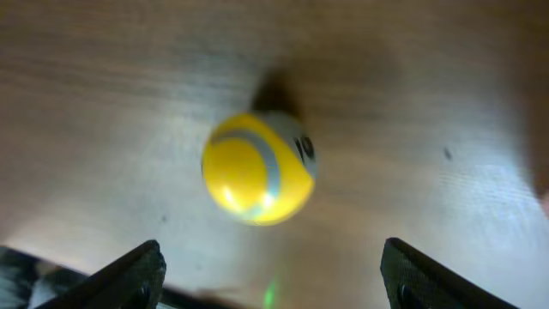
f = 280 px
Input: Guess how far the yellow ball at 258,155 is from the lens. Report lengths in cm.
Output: 11.9 cm.
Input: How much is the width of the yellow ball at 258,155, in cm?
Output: 5.4 cm.
